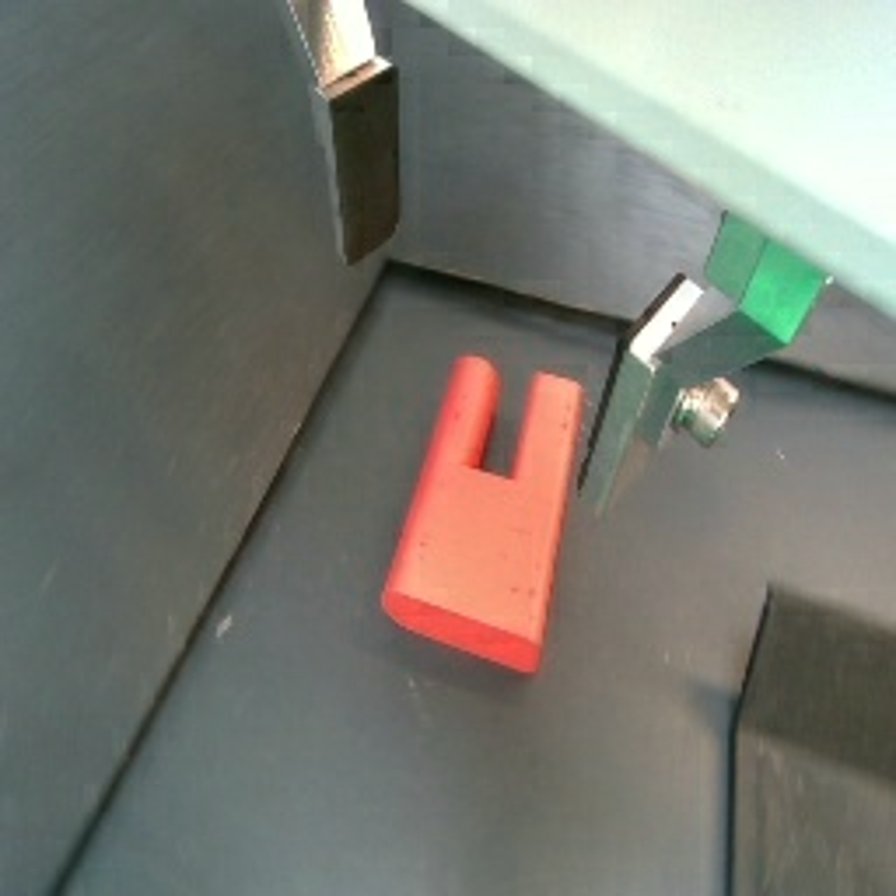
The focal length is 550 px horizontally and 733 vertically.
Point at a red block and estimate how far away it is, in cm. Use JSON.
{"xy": [477, 547], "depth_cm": 21.5}
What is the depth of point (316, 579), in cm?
23.8
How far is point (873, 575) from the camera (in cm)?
22.7
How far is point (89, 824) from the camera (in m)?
0.191
